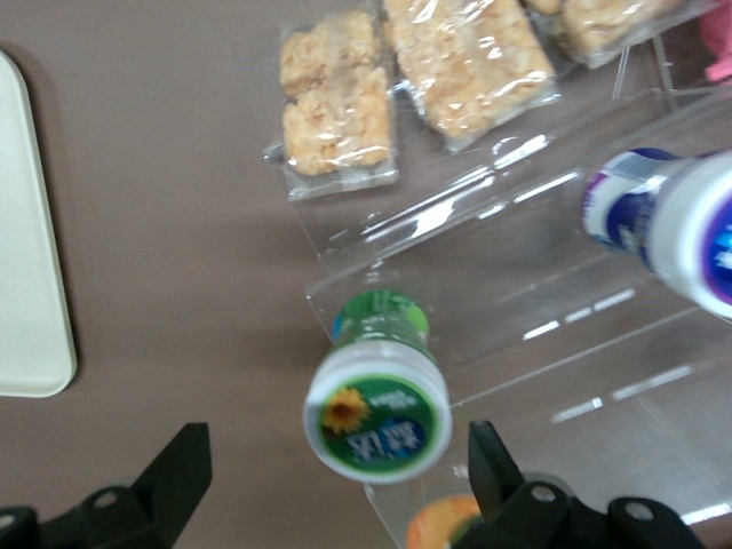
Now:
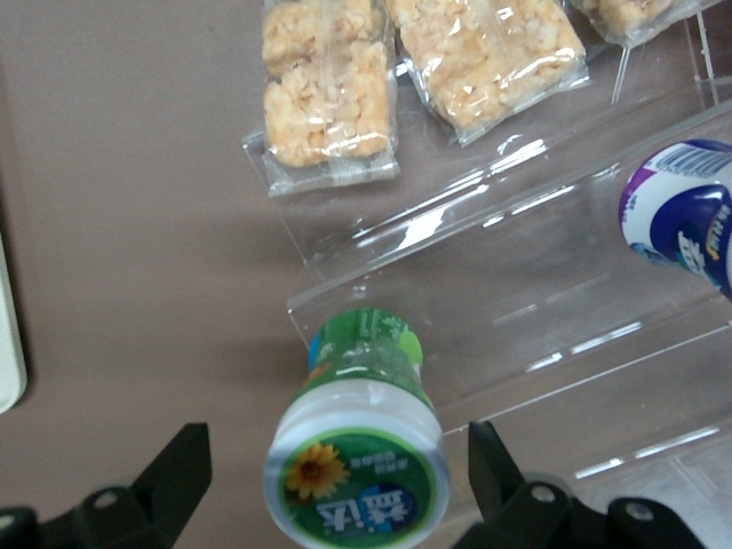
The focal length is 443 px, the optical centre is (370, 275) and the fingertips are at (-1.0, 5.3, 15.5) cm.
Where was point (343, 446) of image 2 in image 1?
[365, 390]
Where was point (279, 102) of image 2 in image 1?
[296, 120]
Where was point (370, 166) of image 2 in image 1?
[374, 173]
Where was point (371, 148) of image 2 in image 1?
[374, 158]
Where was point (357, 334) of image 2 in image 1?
[371, 309]
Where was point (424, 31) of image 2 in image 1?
[419, 56]
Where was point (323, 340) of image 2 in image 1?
[343, 317]
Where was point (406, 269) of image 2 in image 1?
[408, 260]
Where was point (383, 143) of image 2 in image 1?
[385, 154]
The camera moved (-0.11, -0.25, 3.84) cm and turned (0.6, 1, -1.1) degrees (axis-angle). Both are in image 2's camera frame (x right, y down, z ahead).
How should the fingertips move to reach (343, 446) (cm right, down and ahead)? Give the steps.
Same point in image 1: (365, 390)
Lens distortion: small
With the camera's turn undone = (365, 390) rotated by (-0.6, -1, 1.1) degrees = (355, 395)
Shift in y = 395 - 446 = -51 px
Pixels from centre = 395 - 275 = 120 px
Depth = (focal length · move down - pixels from centre · move ahead) / shift = (443 · (-0.25) - 120 · 3.84) / (-51) = (-110.75 - 460.8) / (-51) = -571.55 / (-51) = 11.2 cm
Right of the camera = (x - centre x) · depth / focal length = (343 - 370) · 11.2 / 443 = -0.7 cm
Down from the camera = (y - centre y) · depth / focal length = (446 - 275) · 11.2 / 443 = 4.3 cm
Offset = (right, down, depth) - fingertips = (-0.7, 4.3, 11.2) - (-1.0, 5.3, 15.5) = (0.3, -1.0, -4.3) cm
Between the fingers? maybe
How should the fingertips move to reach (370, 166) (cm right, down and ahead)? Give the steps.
Same point in image 1: (374, 173)
Lens distortion: small
With the camera's turn undone = (374, 173) rotated by (-0.6, -1, 1.1) degrees = (368, 178)
Shift in y = 178 - 166 = 12 px
Pixels from centre = 178 - 275 = -97 px
Depth = (focal length · move down - pixels from centre · move ahead) / shift = (443 · (-0.25) - (-97) · 3.84) / 12 = (-110.75 - (-372.48)) / 12 = 261.73 / 12 = 21.8 cm
Right of the camera = (x - centre x) · depth / focal length = (370 - 370) · 21.8 / 443 = 0.0 cm
Down from the camera = (y - centre y) · depth / focal length = (166 - 275) · 21.8 / 443 = -5.4 cm
Offset = (right, down, depth) - fingertips = (0.0, -5.4, 21.8) - (-1.0, 5.3, 15.5) = (1.0, -10.7, 6.3) cm
Between the fingers? no
